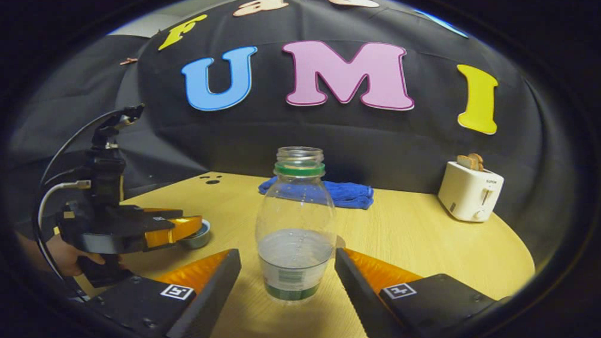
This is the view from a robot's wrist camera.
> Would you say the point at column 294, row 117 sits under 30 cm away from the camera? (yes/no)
no
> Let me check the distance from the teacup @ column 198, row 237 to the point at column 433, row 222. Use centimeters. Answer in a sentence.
From the teacup @ column 198, row 237 to the point at column 433, row 222 it is 54.8 cm.
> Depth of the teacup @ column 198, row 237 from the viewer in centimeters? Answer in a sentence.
Relative to the camera, the teacup @ column 198, row 237 sits at a depth of 29.5 cm.
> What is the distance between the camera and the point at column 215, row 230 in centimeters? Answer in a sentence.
The camera sees the point at column 215, row 230 at a depth of 37.4 cm.
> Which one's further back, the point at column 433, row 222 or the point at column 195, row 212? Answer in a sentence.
Comparing how far the point at column 433, row 222 and the point at column 195, row 212 are from the camera, the farther is the point at column 195, row 212.
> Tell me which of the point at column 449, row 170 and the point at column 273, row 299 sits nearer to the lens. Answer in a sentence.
Between the point at column 449, row 170 and the point at column 273, row 299, the one closer to the camera is the point at column 273, row 299.
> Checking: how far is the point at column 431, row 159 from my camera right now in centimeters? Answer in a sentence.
The camera sees the point at column 431, row 159 at a depth of 54.1 cm.
